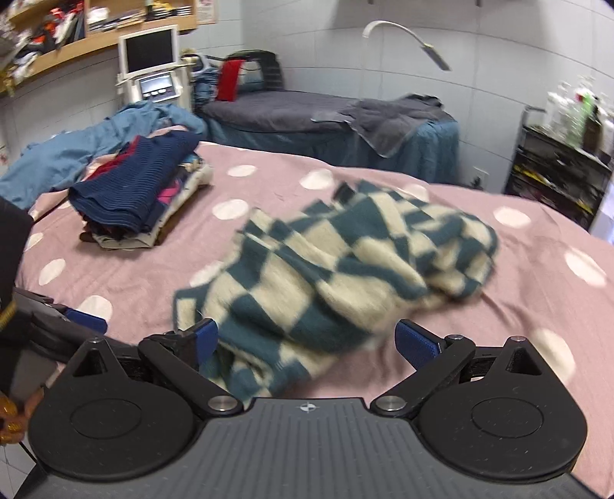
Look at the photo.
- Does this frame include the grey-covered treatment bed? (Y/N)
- Y
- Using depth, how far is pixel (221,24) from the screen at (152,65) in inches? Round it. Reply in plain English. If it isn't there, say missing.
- The straight-line distance between pixel (221,24) and the screen at (152,65) is 56 in.
